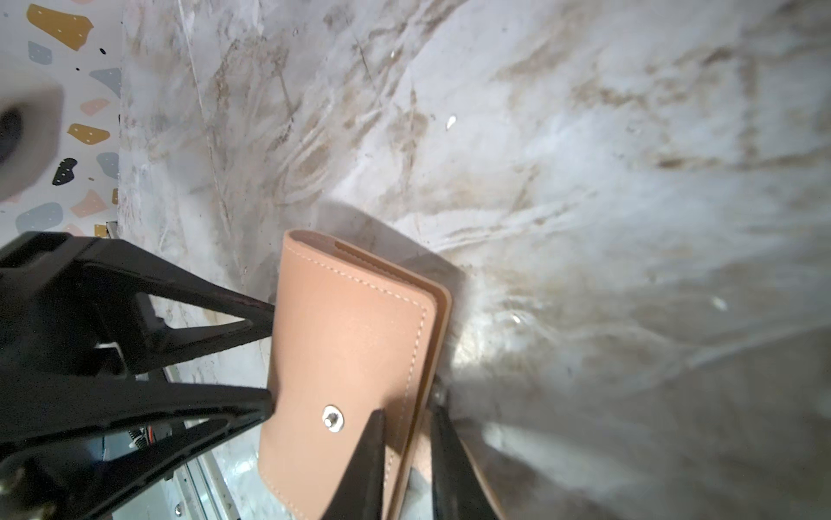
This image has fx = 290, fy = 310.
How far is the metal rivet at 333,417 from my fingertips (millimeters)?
30 mm
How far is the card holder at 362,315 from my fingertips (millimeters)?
37 mm
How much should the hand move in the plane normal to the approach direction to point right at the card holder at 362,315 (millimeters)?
16 mm left / 30 mm up
